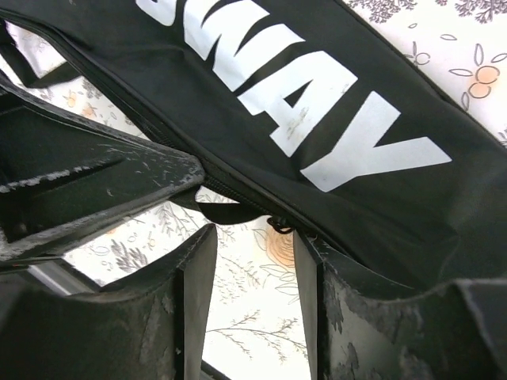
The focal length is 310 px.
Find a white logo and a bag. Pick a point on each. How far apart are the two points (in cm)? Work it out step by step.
White logo: pixel (354, 157), depth ~ 14.9 cm
Bag: pixel (310, 124), depth ~ 15.0 cm
Difference across the image ~ 2.6 cm
Depth difference = 15.0 - 14.9 = 0.1 cm
Straight-line distance = sqrt(difference across the image**2 + depth difference**2) = sqrt(2.6**2 + 0.1**2) = 2.6 cm
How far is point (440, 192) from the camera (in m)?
0.146
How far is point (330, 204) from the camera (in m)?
0.141
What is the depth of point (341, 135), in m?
0.148
